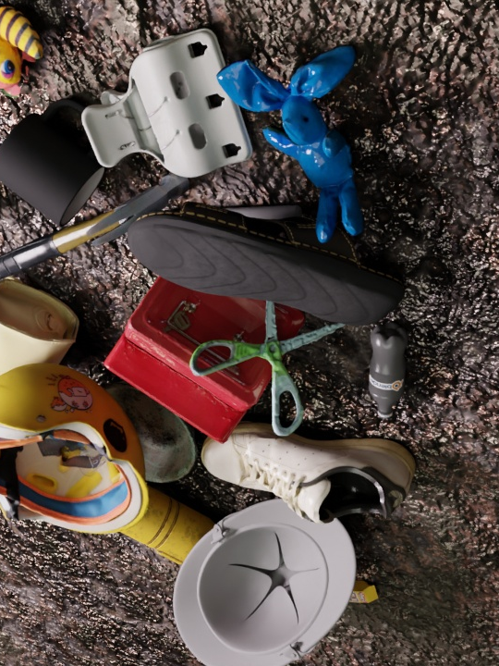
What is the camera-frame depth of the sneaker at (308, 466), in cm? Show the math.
Edges: (201, 461), (409, 488)
Physical size parallel to the image plane: about 23.2 cm
Size in the image = sqrt((409 - 201)^2 + (488 - 461)^2) = 210 px
Focal length: about 850 px
Depth = focal length * physical size / size in the image = 850 * 23.2 / 210 = 93.9 cm
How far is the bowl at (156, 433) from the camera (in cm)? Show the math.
Edges: (127, 384), (170, 482)
Physical size parallel to the image plane: about 13.3 cm
Size in the image = sqrt((170 - 127)^2 + (482 - 384)^2) = 107 px
Depth = focal length * physical size / size in the image = 850 * 13.3 / 107 = 105.7 cm
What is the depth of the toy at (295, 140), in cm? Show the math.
Edges: (325, 52), (323, 243)
Physical size parallel to the image plane: about 16.4 cm
Size in the image = sqrt((325 - 323)^2 + (243 - 52)^2) = 191 px
Depth = focal length * physical size / size in the image = 850 * 16.4 / 191 = 73.0 cm
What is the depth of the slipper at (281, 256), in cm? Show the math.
Edges: (129, 227), (404, 290)
Physical size parallel to the image plane: about 26.5 cm
Size in the image = sqrt((404 - 129)^2 + (290 - 227)^2) = 282 px
Depth = focal length * physical size / size in the image = 850 * 26.5 / 282 = 79.9 cm
